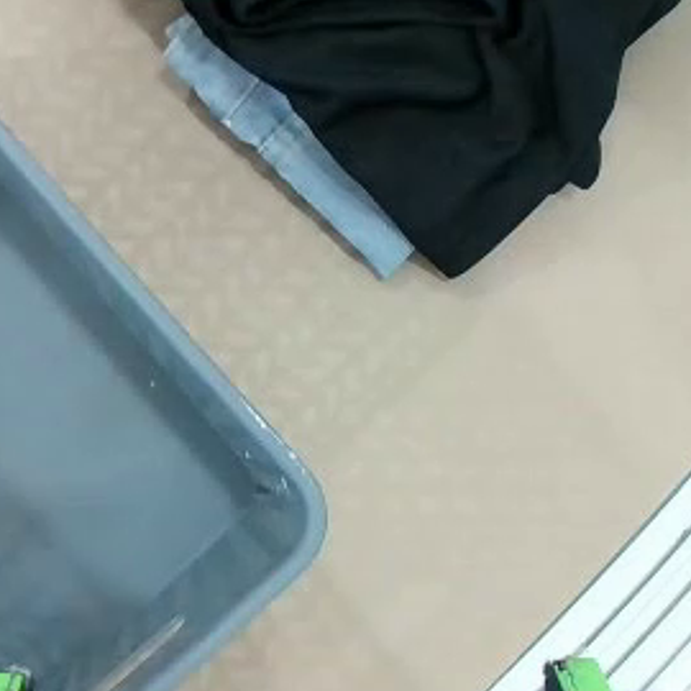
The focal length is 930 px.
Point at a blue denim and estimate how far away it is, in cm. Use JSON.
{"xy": [246, 106], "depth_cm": 40.5}
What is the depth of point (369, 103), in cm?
39.2
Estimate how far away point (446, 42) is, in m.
0.376
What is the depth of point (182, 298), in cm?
42.7
